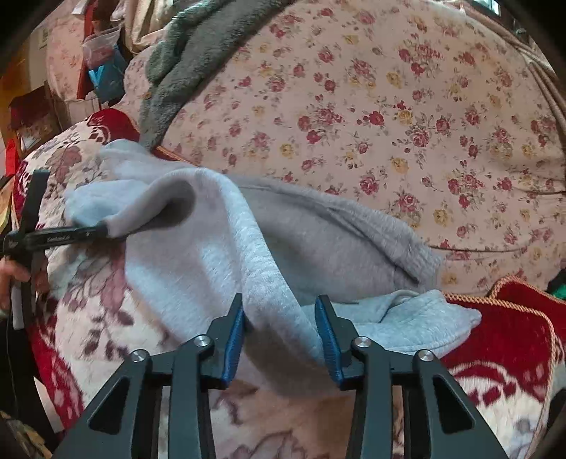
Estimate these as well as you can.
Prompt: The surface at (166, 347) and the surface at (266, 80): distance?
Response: about 442 mm

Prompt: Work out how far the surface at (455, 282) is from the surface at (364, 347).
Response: about 300 mm

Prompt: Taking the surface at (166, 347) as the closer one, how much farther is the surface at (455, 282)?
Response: about 61 mm

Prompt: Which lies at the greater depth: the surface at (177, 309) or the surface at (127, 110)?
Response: the surface at (127, 110)

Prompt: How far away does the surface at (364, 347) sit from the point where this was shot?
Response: about 72 mm

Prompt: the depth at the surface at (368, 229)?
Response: about 246 mm

